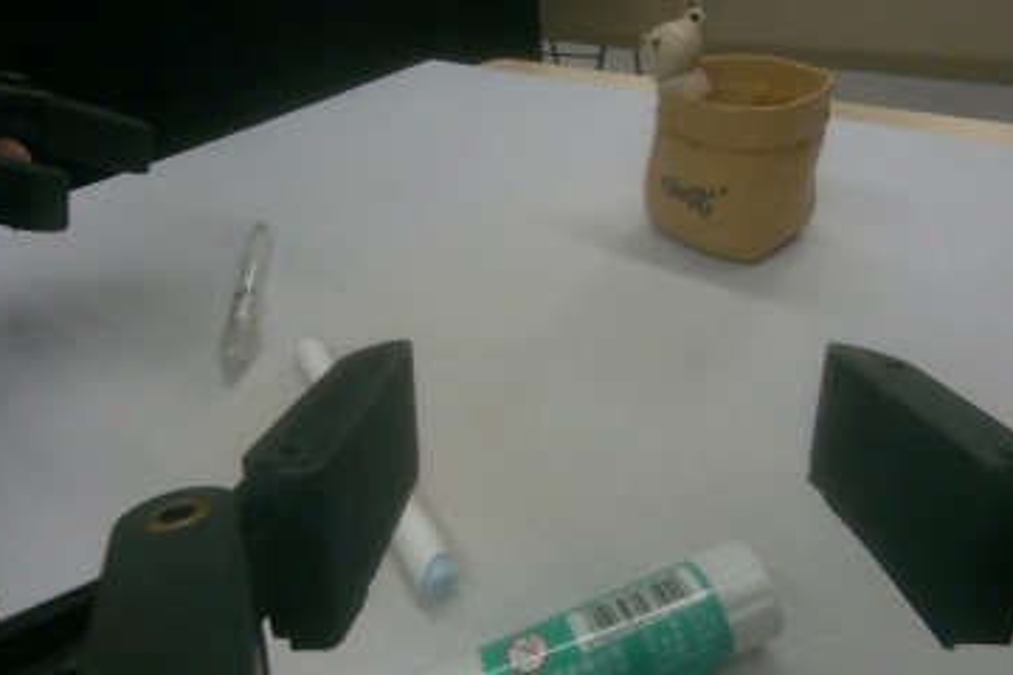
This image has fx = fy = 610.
Operator: What's the distance to the white pen at (237,344) from the camera position? Tell me briefly.
Robot: It's roughly 10.9 inches from the lens.
Operator: How wide is the tan pouch-shaped cup, for grasping purposes? Tell me briefly.
Robot: Best guess: 3.0 inches.
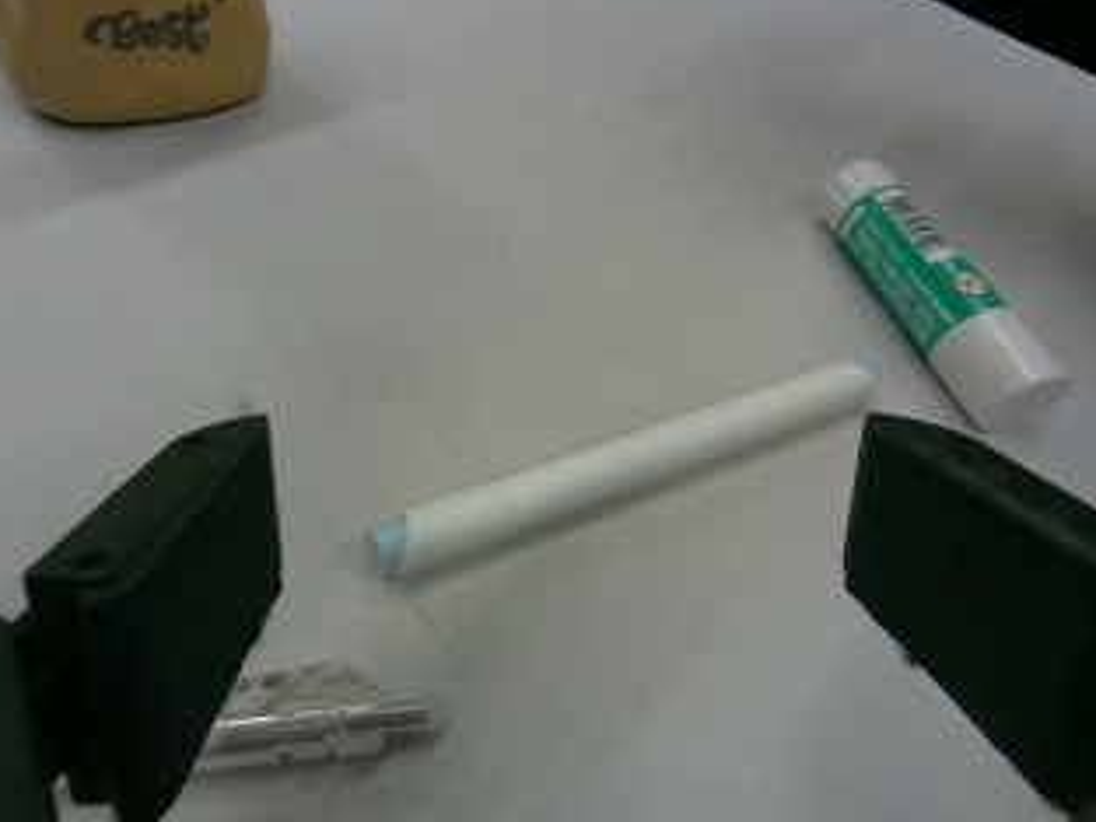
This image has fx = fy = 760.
Operator: What's the distance to the white stick at (491,512) from the camera position? Tell me briefly.
Robot: It's roughly 6.4 inches from the lens.
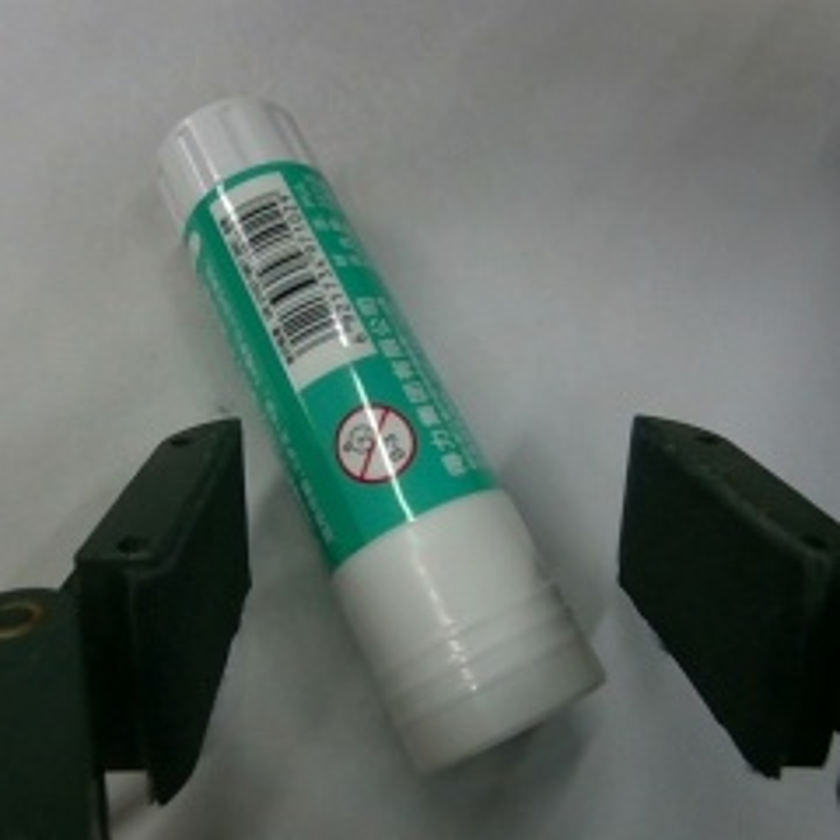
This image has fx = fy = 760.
Operator: What's the distance to the glue stick from the camera position? Tell me briefly.
Robot: It's roughly 3.3 inches from the lens.
